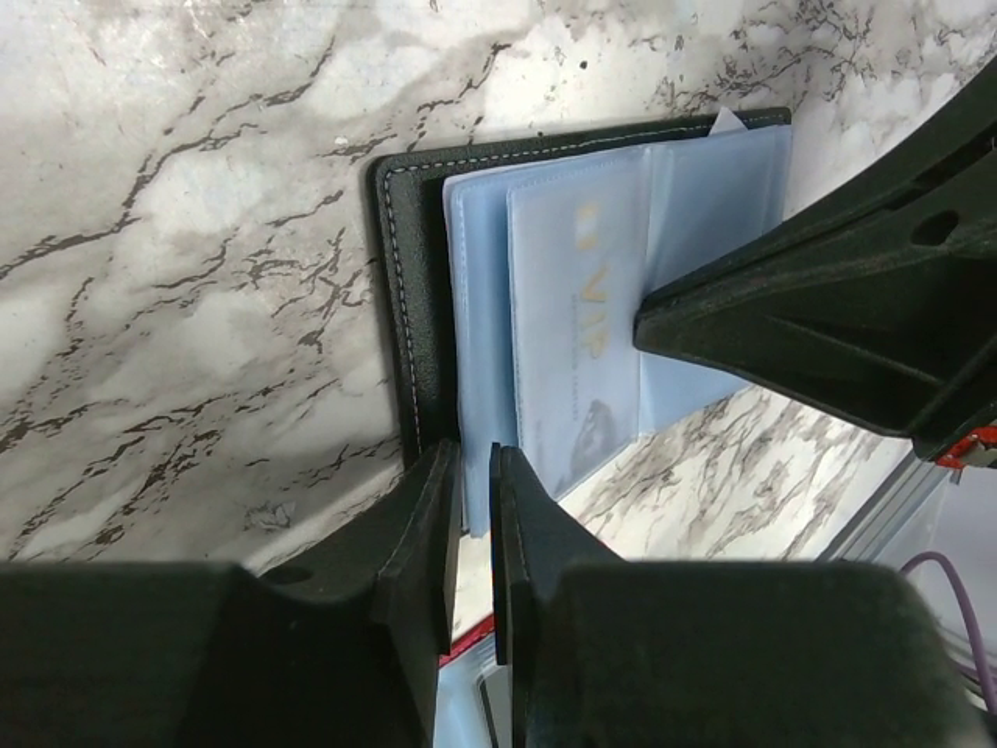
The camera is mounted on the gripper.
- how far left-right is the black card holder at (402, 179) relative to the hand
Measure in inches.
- 0.6 inches left
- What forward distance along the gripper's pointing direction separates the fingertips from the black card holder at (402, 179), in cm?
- 3.5 centimetres
